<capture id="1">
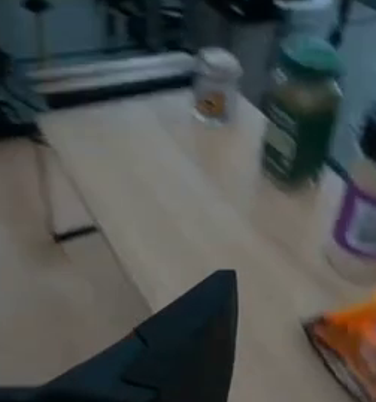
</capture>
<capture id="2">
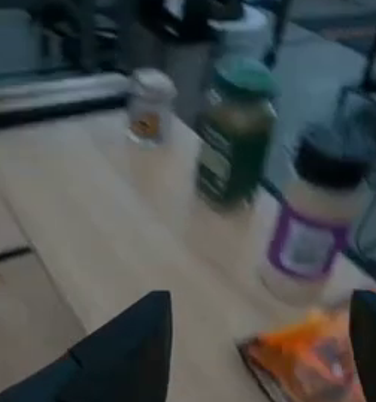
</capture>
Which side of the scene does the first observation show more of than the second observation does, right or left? left
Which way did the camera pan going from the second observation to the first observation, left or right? left
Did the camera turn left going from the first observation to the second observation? no
